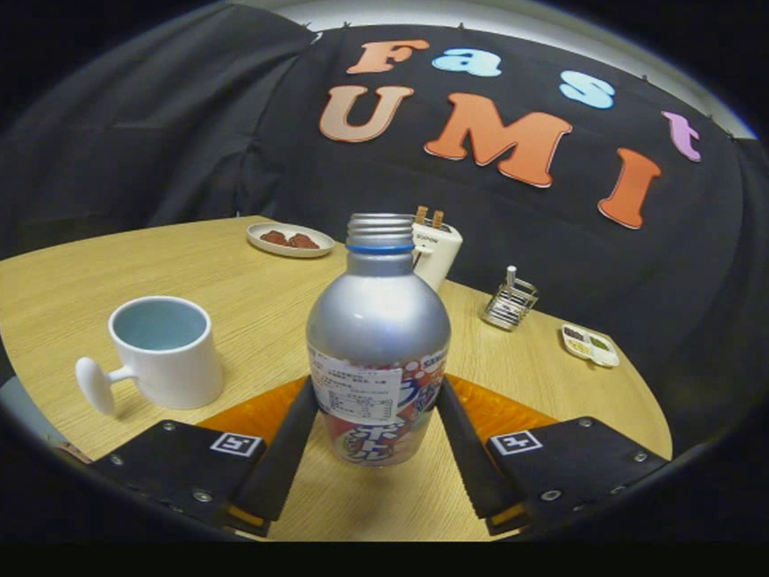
[request] Next, the distance between the little tray at (591,345) and the cup at (168,363).
[reply] Roughly 70.0 centimetres
[request] Not the length, the width: how wide is the bottle at (378,339)?
[reply] Roughly 6.1 centimetres
[request] The cup at (168,363) or the bottle at (378,339): which one is farther away from the camera?
[reply] The cup
[request] What is the depth value of the little tray at (591,345)?
[reply] Roughly 46.6 centimetres
